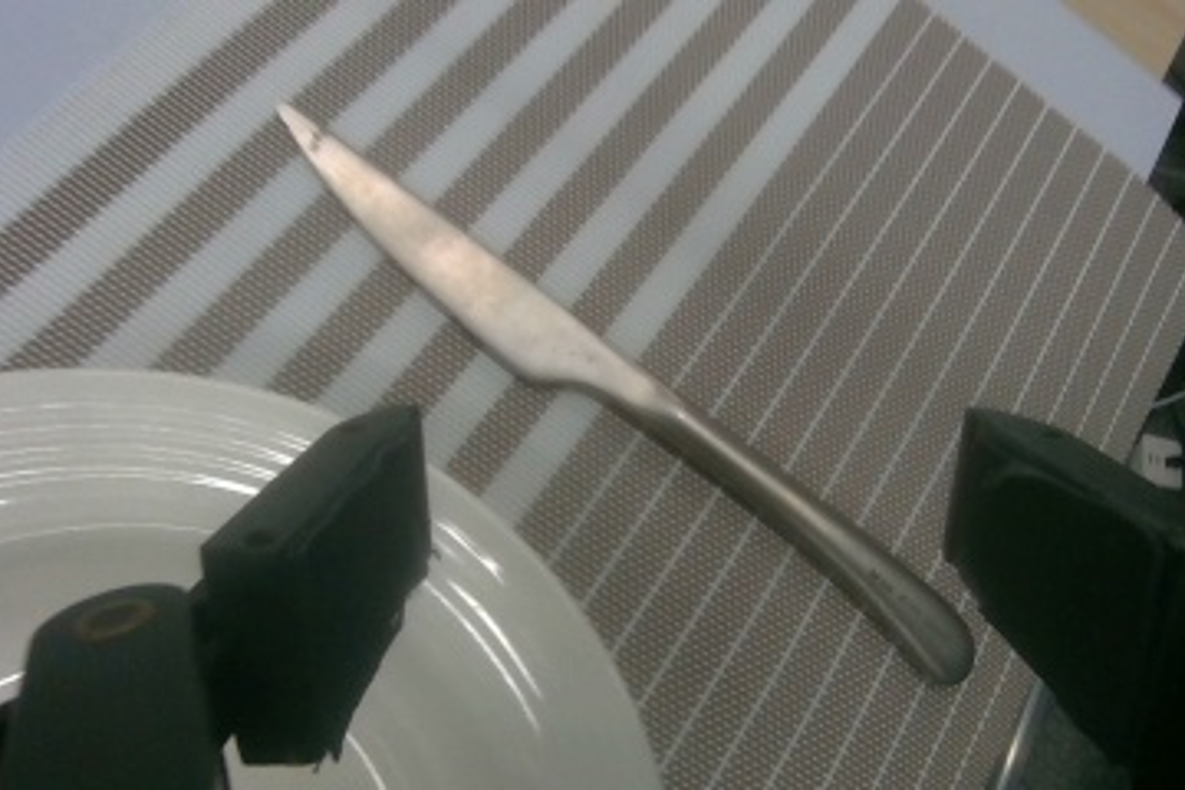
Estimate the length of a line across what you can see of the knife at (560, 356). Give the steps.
Real size ≈ 21.7 cm
Edge pixels: (325, 181), (972, 662)
Size in the image = √((972 − 325)² + (662 − 181)²) = 806 px
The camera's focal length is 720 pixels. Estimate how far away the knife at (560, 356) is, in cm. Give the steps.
Depth = focal length × real size ÷ size in the image = 720 × 21.7 ÷ 806 = 19.4 cm
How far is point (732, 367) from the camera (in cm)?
20.4
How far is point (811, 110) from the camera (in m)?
0.229
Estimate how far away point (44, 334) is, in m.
0.165
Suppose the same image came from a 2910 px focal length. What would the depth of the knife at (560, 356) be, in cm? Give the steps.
Depth = focal length × real size ÷ size in the image = 2910 × 21.7 ÷ 806 = 78.3 cm
